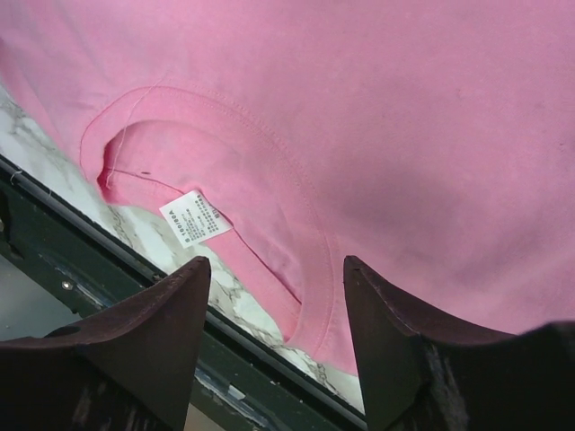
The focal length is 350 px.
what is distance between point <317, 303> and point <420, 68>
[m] 0.132 meters
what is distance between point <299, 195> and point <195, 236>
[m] 0.083 meters
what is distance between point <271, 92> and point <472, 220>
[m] 0.102 meters
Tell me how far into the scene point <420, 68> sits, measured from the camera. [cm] 12.8 centimeters
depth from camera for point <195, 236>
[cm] 22.3 centimeters
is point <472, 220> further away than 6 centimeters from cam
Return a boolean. true
